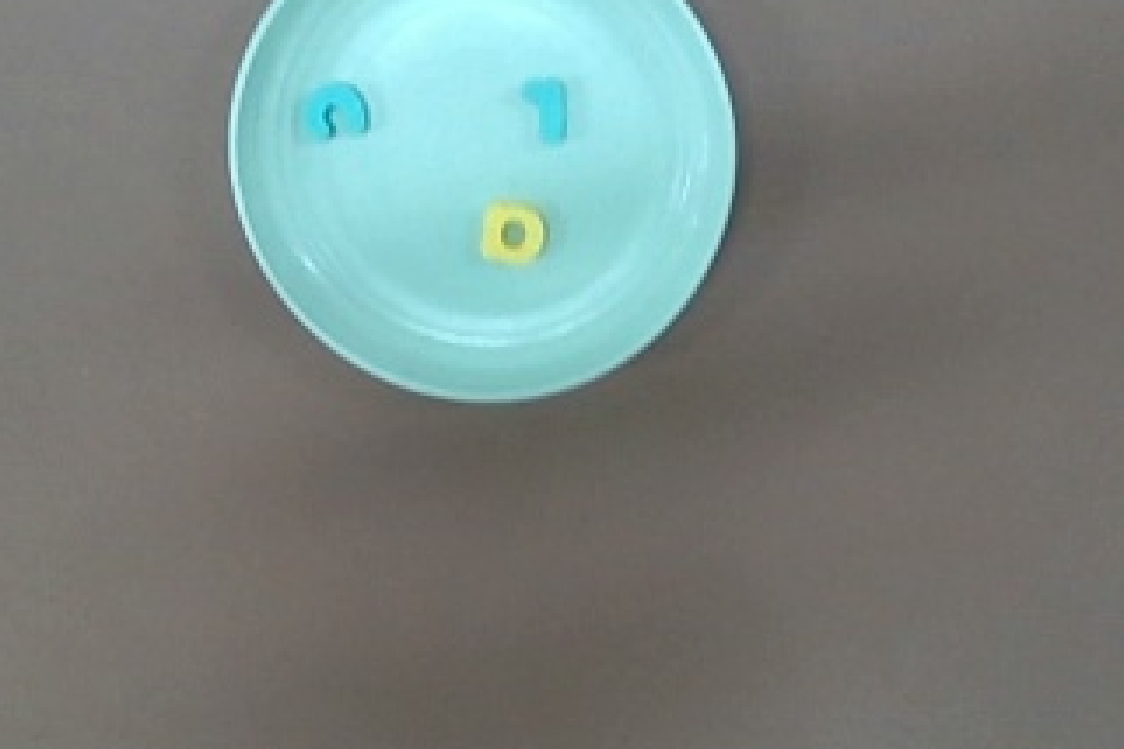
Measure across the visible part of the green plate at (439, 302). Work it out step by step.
Actual size ~ 19.6 cm
Edges: (229, 148), (737, 148)
Apparent size = 737 - 229 = 508 px
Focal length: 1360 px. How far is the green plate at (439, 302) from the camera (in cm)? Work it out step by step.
Depth = focal length * actual size / apparent size = 1360 * 19.6 / 508 = 52.5 cm
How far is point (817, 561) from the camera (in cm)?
59.8
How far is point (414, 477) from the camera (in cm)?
59.1
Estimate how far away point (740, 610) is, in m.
0.605
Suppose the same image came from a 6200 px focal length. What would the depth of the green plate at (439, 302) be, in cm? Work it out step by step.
Depth = focal length * actual size / apparent size = 6200 * 19.6 / 508 = 239.2 cm
